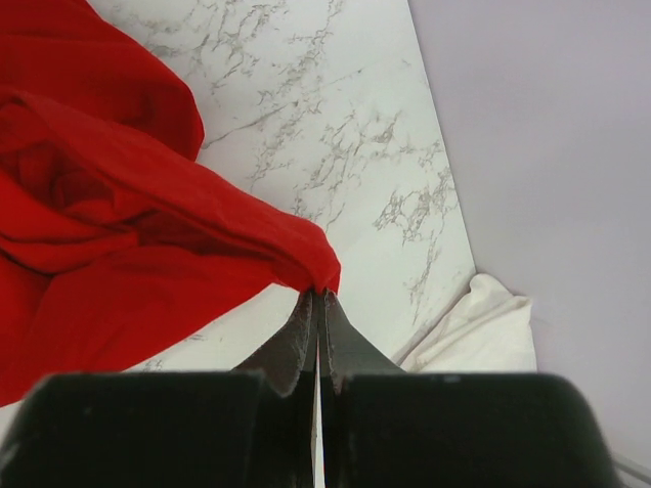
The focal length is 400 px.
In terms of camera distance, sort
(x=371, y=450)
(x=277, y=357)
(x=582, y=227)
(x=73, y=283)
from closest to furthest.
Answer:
(x=371, y=450)
(x=277, y=357)
(x=73, y=283)
(x=582, y=227)

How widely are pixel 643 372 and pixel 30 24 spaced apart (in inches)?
24.44

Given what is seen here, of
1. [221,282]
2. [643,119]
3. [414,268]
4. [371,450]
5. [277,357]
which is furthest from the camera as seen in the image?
[414,268]

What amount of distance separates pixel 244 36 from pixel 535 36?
0.827ft

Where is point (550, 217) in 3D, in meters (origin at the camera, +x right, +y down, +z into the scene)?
(0.242, -0.029, 0.429)

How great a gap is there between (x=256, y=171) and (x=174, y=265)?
117mm

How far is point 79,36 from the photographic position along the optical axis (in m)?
0.231

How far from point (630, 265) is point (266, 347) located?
1.420ft

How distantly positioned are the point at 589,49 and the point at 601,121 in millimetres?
61

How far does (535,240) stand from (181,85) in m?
0.401

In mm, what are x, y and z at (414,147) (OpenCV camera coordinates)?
(100, -109, 452)

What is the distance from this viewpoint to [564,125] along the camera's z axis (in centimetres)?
36.8

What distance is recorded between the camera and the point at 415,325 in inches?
19.52

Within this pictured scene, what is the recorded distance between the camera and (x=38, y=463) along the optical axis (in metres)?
0.029

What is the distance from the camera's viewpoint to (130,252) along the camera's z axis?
252 mm

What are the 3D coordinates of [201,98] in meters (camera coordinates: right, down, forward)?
(-0.097, -0.113, 0.310)

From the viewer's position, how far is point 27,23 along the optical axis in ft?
0.699

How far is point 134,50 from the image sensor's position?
0.247 m

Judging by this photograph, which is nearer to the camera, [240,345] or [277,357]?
[277,357]

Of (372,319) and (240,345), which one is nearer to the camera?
(240,345)

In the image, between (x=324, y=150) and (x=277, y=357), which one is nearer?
(x=277, y=357)

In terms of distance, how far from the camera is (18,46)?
0.664 ft

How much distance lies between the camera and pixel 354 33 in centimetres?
38.4
